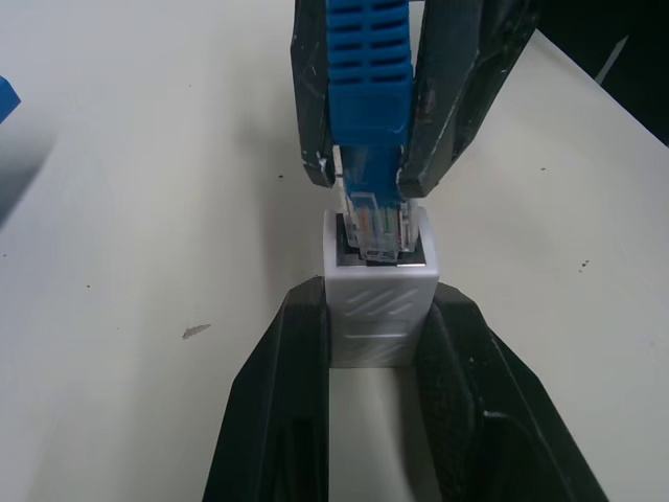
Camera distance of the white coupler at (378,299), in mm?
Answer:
77 mm.
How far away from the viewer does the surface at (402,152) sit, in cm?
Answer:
6.5 cm.
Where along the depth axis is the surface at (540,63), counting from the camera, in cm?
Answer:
20.5 cm.
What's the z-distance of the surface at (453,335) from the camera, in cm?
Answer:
7.1 cm.
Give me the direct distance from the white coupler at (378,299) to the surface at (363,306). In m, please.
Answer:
0.004 m.
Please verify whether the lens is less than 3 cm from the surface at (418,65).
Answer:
Nope.
